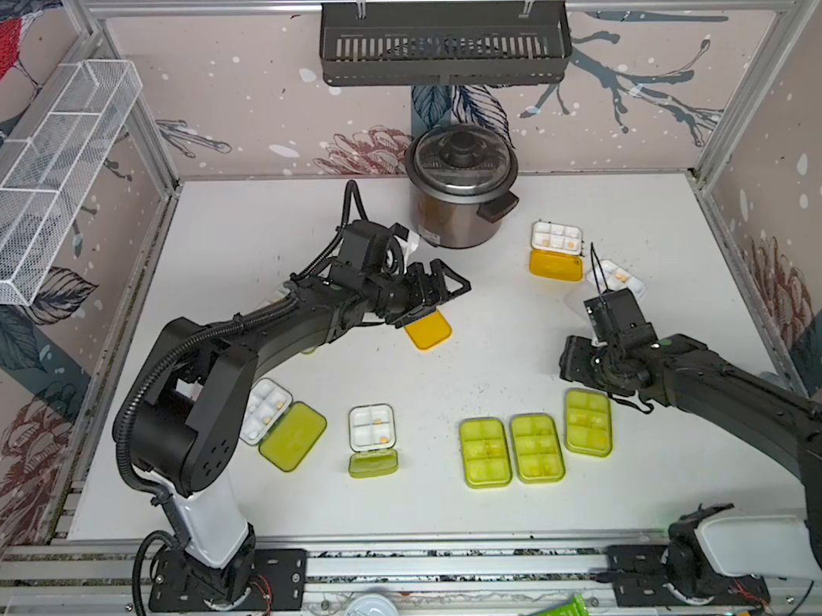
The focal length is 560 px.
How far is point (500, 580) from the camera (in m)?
0.759
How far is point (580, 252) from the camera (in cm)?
109.7
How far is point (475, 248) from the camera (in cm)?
109.1
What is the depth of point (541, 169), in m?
1.272
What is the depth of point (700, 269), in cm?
107.8
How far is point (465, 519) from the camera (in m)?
0.814
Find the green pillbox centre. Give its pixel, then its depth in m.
(485, 449), 0.855 m
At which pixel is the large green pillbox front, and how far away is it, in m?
(537, 444), 0.858 m
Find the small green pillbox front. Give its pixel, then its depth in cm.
(373, 429), 87.6 cm
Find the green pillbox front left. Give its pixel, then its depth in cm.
(285, 429), 88.4 cm
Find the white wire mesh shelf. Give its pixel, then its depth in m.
(7, 257), 0.714 m
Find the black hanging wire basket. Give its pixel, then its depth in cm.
(529, 42), 95.8 cm
